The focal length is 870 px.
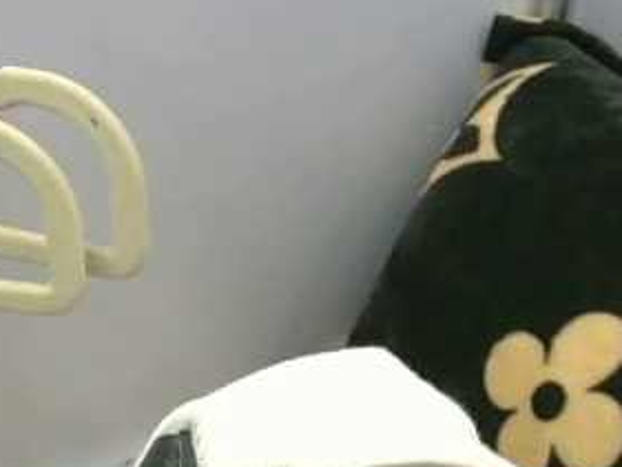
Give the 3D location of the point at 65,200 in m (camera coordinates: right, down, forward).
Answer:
(-0.077, -0.011, 0.269)

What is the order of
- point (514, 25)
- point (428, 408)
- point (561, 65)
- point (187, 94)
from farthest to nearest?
1. point (514, 25)
2. point (561, 65)
3. point (187, 94)
4. point (428, 408)

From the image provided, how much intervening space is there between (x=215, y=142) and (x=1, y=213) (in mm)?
175

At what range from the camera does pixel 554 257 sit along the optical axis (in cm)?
57.1

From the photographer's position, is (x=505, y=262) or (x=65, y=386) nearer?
(x=505, y=262)

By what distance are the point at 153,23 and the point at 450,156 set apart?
0.804 ft

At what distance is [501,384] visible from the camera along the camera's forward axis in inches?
22.18

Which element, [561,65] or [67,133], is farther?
[561,65]

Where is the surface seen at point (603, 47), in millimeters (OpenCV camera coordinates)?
(235, -148, 760)

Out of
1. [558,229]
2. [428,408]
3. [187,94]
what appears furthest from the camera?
[187,94]

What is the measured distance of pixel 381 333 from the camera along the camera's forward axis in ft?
2.255

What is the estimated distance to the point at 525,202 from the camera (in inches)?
23.96

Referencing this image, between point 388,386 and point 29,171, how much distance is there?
0.152 m

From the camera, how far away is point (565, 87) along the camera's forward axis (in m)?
0.680

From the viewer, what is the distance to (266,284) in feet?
2.552

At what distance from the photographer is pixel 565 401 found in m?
0.526

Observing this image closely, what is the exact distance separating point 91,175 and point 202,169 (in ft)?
0.302

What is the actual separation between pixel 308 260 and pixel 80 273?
0.514m

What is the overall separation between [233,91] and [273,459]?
56.6 cm

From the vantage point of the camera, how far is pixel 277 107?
0.704 m

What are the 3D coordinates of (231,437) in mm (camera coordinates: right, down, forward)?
(-13, 32, 134)

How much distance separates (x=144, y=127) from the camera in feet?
2.105

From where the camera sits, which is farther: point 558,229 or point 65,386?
point 65,386
